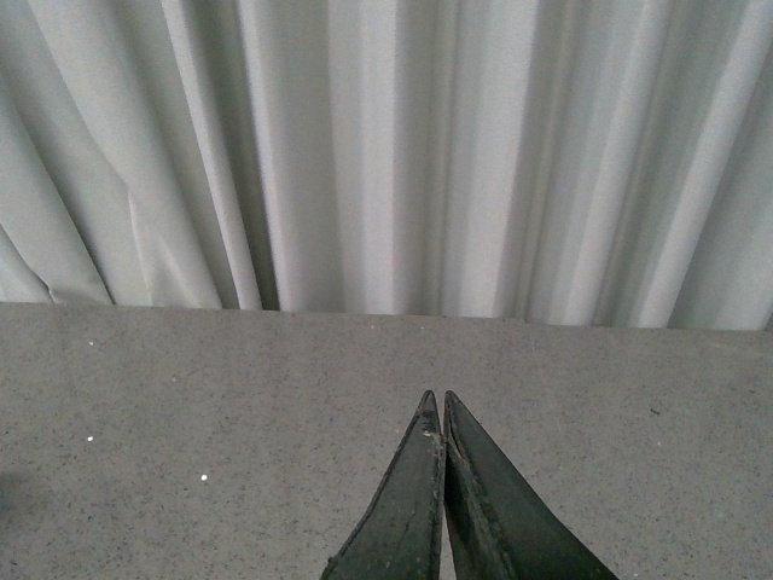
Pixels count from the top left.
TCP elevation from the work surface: 11 in
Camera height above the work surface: 14 in
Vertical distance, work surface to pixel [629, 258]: 3 in
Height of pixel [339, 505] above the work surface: 0 in
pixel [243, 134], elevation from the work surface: 9 in
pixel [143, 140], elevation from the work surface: 9 in
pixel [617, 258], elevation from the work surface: 3 in
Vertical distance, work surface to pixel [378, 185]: 7 in
